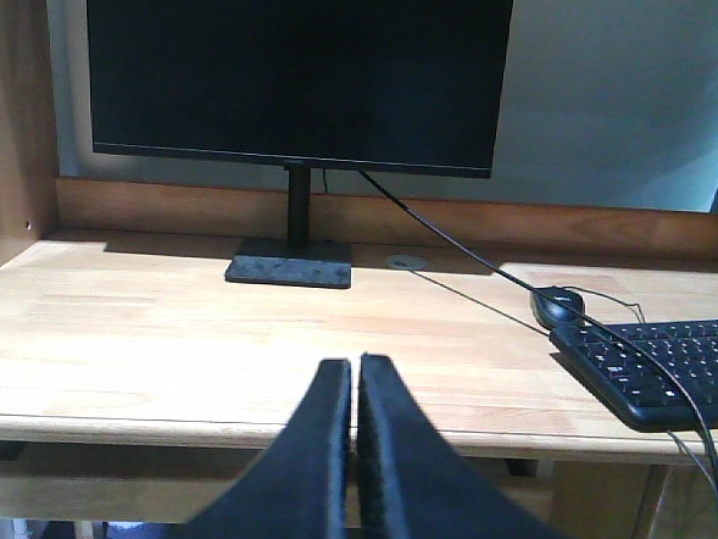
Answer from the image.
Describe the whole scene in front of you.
A light wooden desk stands before a pale, bluish-grey panel, with a dark monitor on a stand towards the back. A black keyboard and mouse sit together on the right, with black cables running across that side. Dark gripper fingers reach in from the bottom of the view, and most of the desktop is clear.
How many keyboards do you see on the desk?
One keyboard
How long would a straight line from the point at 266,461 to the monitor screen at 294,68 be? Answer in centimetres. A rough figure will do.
Estimated: 77 cm.
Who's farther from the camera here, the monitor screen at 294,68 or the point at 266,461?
The monitor screen at 294,68, by depth.
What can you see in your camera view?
I see a wooden desk with a black monitor on a stand, and a black keyboard and mouse on the right.
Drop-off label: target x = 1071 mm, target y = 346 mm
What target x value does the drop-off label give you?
The target x value is 1071 mm.
